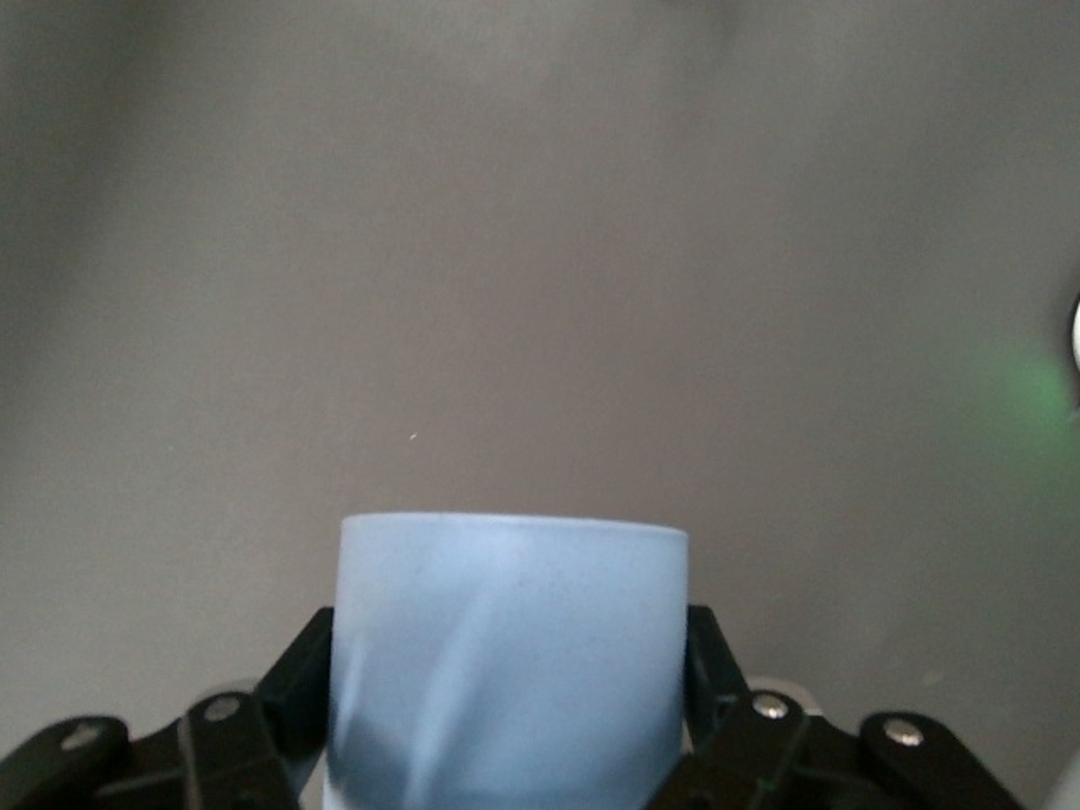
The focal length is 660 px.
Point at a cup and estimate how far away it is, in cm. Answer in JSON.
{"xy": [508, 665], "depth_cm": 10.8}
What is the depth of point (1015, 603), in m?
0.574
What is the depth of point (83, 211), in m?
0.514
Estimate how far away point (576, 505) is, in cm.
55.9
